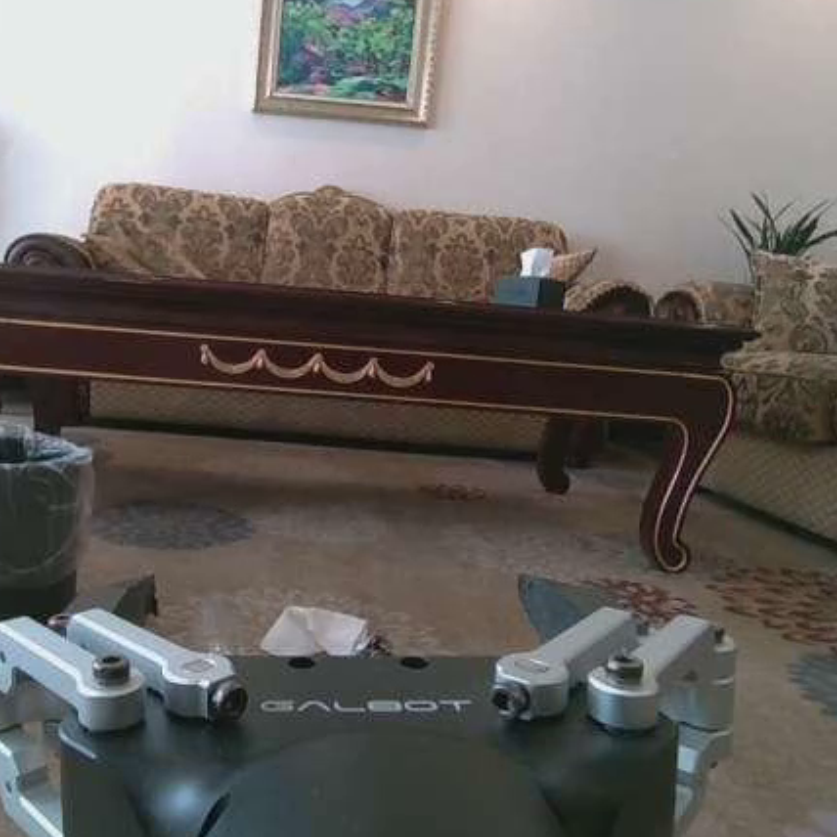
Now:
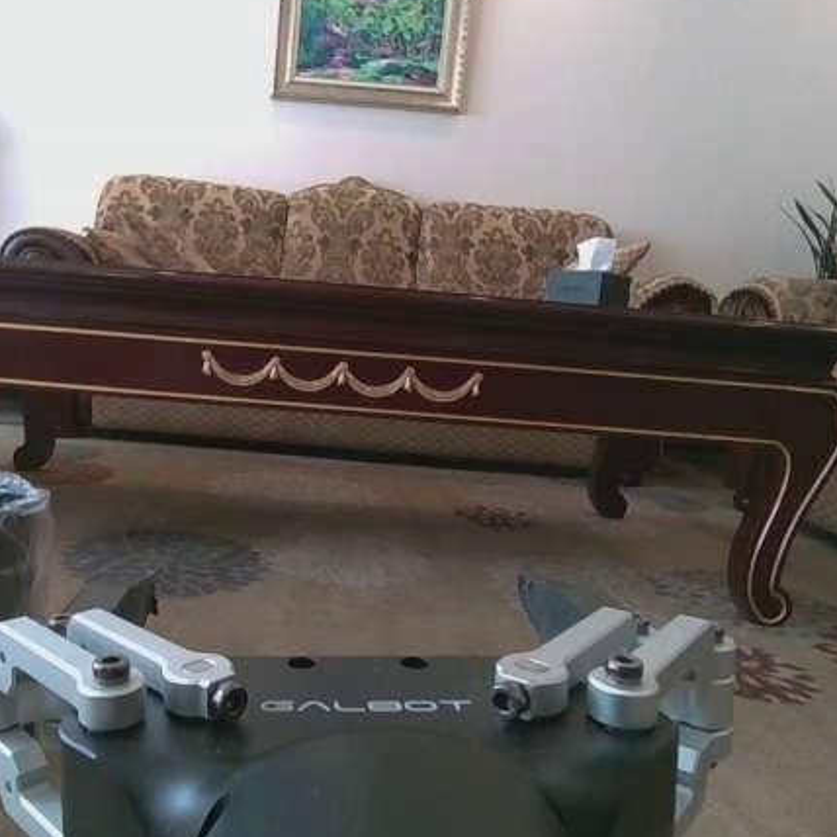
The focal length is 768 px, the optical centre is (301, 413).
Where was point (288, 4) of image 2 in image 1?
[268, 26]
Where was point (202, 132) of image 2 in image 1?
[188, 142]
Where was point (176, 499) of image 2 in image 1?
[172, 477]
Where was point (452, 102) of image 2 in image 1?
[420, 117]
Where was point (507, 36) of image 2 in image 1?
[471, 56]
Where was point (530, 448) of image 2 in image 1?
[489, 434]
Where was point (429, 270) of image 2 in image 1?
[399, 272]
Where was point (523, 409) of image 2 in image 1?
[467, 393]
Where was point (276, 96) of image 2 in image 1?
[257, 110]
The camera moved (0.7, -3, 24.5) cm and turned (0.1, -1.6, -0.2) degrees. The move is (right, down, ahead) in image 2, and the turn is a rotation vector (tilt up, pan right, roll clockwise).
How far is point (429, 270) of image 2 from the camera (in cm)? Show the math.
Same point in image 1: (399, 272)
Lens distortion: small
Corrected for the turn = (399, 272) rotated by (-0.1, 1.6, 0.2) degrees = (421, 273)
Shift in x = 421 − 429 = -8 px, too small to triangulate
Depth ≈ 293.9 cm
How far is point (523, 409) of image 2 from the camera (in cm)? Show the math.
Same point in image 1: (467, 393)
Lens distortion: small
Corrected for the turn = (467, 393) rotated by (-0.1, 1.6, 0.2) degrees = (490, 395)
Shift in x = 490 − 523 = -33 px
Pixels from centre = 490 − 301 = 189 px
Depth = (focal length × move right − pixels from centre × move ahead) ÷ shift = (768 × 0.7 − 189 × 24.5) ÷ (-33) = (537.6 − 4630.5) ÷ (-33) = -4092.9 ÷ (-33) = 124.0 cm
